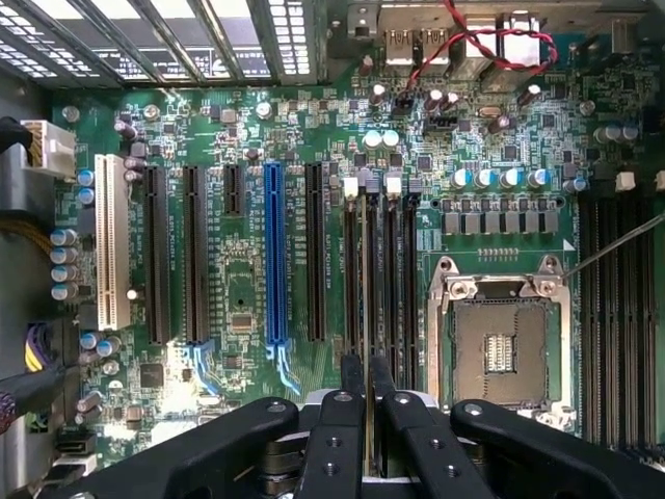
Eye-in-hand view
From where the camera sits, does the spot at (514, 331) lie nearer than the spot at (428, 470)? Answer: no
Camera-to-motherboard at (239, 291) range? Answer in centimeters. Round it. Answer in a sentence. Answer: The depth is 21 cm.
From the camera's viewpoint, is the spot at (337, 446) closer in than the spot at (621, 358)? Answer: yes
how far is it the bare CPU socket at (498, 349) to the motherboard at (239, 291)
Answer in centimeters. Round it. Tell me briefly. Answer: approx 14 cm
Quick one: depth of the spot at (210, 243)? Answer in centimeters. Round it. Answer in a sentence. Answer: The depth is 21 cm.
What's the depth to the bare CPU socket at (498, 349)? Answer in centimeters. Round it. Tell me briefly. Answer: Depth: 21 cm.
